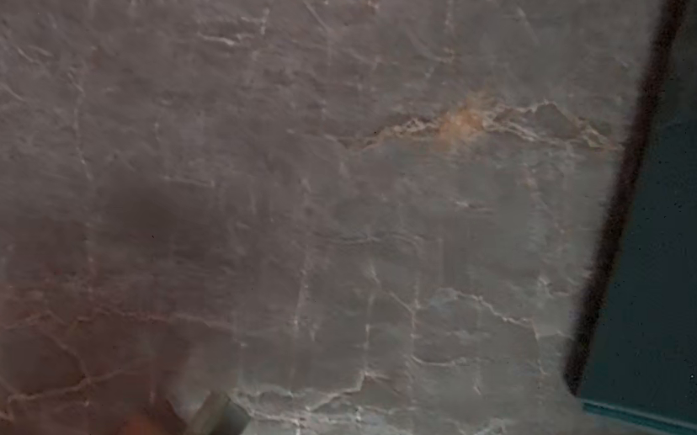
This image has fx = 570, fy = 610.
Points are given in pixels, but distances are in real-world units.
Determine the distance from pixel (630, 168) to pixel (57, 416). The distance is about 0.186m.
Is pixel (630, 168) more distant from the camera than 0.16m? yes
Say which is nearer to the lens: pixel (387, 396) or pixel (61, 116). The nearer one is pixel (61, 116).
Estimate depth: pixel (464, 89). The camera is 0.184m from pixel (464, 89).
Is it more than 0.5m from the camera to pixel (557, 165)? no
